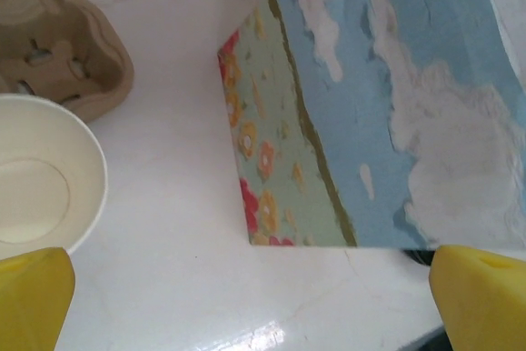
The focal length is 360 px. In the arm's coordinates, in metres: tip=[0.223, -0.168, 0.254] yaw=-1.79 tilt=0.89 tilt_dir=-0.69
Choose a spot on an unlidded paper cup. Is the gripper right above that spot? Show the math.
Unlidded paper cup: at (31, 168)
Spot straight below the gripper: (107, 256)
Offset right in the picture ≈ -0.065 m
Offset up in the picture ≈ 0.062 m
Picture right, in the arm's axes = (cos(yaw), sin(yaw)) = (cos(-1.79), sin(-1.79)) = (-0.217, -0.976)
Picture up, in the arm's axes = (-sin(yaw), cos(yaw)) = (0.976, -0.217)
Move = offset right × picture right + offset up × picture up = -0.065 × (-0.217, -0.976) + 0.062 × (0.976, -0.217) = (0.075, 0.050) m
New position = tip + move = (0.223, -0.168) + (0.075, 0.050) = (0.298, -0.118) m
Distance to move = √(0.075² + 0.050²) = 0.090 m
Lined up (within 0.02 m)? 0.090 ≥ 0.02, so no
